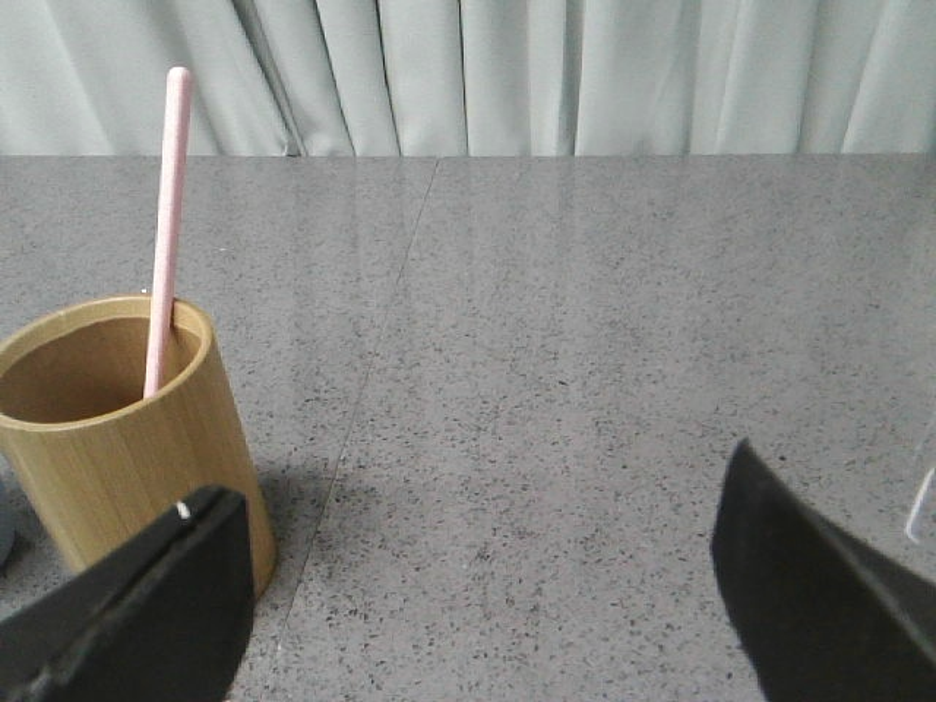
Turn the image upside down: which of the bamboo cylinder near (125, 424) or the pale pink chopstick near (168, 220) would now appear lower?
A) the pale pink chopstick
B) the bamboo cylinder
A)
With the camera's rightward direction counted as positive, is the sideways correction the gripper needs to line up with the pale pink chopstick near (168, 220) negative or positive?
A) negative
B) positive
A)
